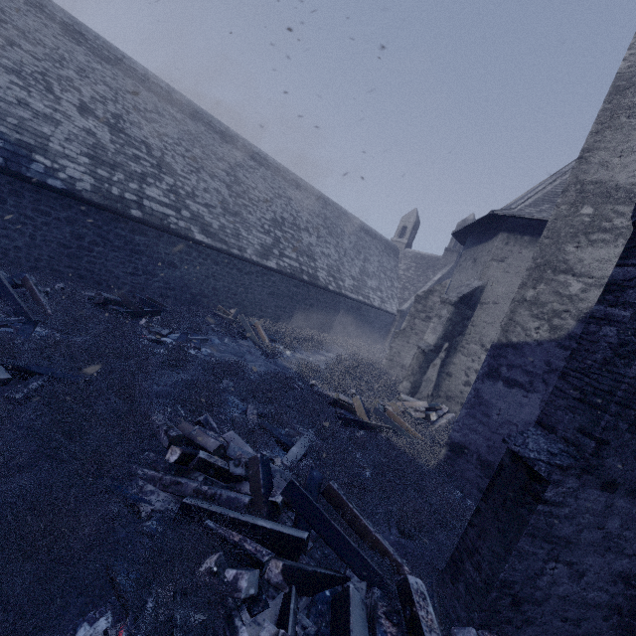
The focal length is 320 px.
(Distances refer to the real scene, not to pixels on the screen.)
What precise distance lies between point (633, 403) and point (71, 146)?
44.5ft

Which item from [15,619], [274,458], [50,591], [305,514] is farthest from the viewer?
[274,458]

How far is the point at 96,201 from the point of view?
9.29m

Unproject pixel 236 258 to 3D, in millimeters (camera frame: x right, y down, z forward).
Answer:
(-3396, -2449, 13172)

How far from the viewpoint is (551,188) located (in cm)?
1073

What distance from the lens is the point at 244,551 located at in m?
3.08

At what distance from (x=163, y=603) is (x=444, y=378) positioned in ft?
34.2

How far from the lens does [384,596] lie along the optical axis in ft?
11.1

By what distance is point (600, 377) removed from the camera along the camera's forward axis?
3.03 meters

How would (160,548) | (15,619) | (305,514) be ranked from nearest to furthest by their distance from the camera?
1. (15,619)
2. (160,548)
3. (305,514)

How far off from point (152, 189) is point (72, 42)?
6.67 metres

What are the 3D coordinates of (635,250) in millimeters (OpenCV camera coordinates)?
(3200, -676, 3205)

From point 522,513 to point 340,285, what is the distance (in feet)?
52.1

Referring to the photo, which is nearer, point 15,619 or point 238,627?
point 15,619

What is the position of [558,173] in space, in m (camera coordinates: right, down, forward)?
(8.36, -5.02, 11.03)

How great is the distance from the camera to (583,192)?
6.16 m

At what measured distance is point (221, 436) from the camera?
184 inches

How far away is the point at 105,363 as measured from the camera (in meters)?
5.93

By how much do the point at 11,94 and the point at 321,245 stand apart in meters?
13.6

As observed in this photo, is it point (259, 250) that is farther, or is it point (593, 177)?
point (259, 250)

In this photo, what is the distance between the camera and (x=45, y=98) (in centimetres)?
962

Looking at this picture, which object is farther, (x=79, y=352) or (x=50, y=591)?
(x=79, y=352)

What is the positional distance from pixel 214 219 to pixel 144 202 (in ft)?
9.10
